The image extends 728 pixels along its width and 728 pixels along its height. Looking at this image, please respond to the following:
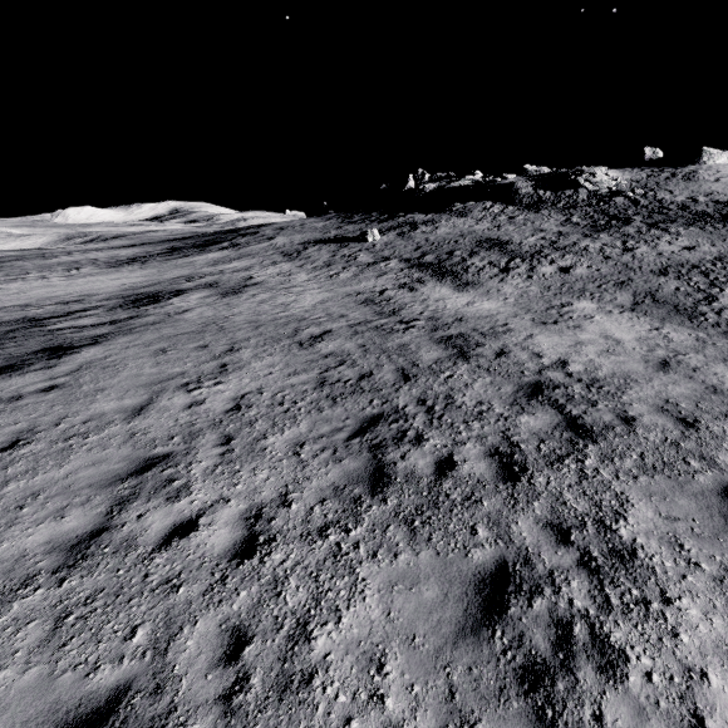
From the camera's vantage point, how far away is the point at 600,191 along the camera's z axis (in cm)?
4230

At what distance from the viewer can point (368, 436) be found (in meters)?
7.77

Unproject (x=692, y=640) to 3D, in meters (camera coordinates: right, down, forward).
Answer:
(3.30, 2.78, 4.02)

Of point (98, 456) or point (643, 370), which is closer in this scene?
point (98, 456)

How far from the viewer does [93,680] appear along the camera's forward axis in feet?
12.5

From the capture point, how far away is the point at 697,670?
3.77m

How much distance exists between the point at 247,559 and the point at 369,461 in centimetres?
258

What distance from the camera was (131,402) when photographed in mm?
9385

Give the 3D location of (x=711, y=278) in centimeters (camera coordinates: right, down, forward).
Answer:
(1579, -393, 1794)

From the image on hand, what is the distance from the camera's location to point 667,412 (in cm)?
818

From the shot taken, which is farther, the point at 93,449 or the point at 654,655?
the point at 93,449

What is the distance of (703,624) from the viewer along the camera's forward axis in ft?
13.7

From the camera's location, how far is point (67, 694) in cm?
371

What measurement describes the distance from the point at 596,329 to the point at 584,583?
11087 mm

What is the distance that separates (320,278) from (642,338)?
1727 cm

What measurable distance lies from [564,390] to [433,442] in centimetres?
389

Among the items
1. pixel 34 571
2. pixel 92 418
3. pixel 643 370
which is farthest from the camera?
pixel 643 370

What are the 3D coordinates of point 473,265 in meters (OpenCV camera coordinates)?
(6.71, -6.03, 24.28)

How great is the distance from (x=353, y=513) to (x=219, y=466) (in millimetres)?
2623

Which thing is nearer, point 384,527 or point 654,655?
point 654,655

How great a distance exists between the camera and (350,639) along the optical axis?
4.16 m

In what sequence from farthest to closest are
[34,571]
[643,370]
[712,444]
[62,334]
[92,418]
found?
1. [62,334]
2. [643,370]
3. [92,418]
4. [712,444]
5. [34,571]

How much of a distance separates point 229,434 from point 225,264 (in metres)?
26.7
